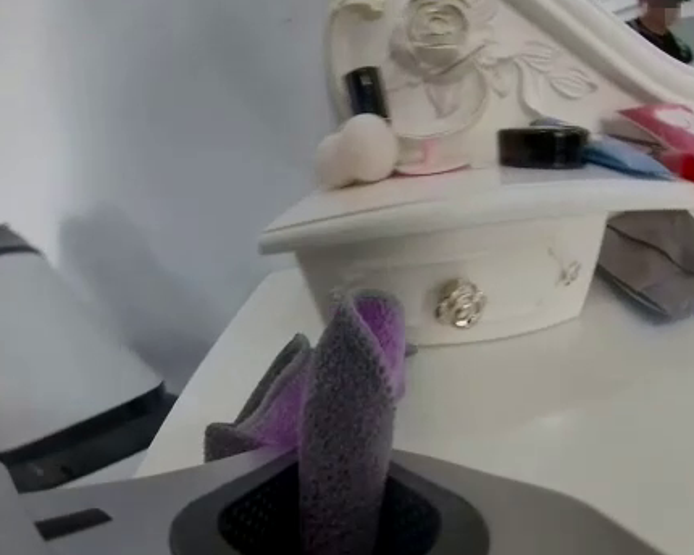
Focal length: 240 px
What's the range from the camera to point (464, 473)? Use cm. 6.2 cm
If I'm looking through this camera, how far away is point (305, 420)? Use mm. 64 mm
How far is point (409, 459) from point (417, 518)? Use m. 0.024 m
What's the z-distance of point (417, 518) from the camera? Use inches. 1.9 in
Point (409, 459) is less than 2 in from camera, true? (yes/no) no
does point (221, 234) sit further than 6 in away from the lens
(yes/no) yes
